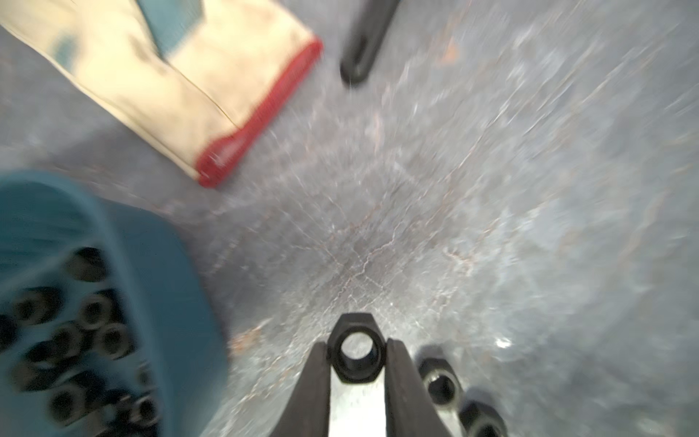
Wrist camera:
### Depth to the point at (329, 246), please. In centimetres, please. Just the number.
17.2

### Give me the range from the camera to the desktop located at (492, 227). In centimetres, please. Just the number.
17.1

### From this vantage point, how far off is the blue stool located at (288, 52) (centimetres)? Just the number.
No blue stool visible.

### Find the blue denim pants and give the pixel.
Not visible.

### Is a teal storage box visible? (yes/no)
Yes.

